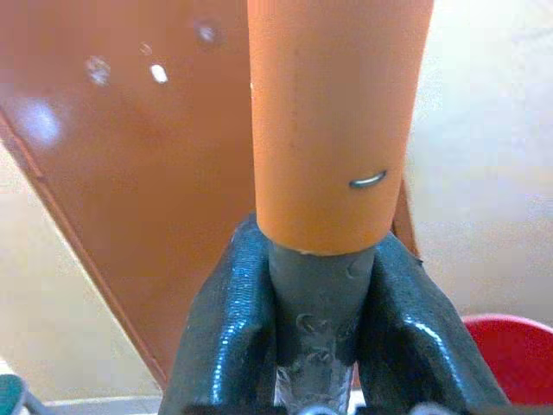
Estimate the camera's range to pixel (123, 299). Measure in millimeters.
approx. 969 mm
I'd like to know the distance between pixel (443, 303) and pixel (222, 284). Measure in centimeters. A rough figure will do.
approx. 4 cm
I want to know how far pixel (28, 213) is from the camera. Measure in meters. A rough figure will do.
approx. 0.89 m
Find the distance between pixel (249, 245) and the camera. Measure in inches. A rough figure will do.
approx. 3 in
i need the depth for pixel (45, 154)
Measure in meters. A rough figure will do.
approx. 0.83 m
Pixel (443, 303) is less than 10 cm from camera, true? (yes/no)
yes
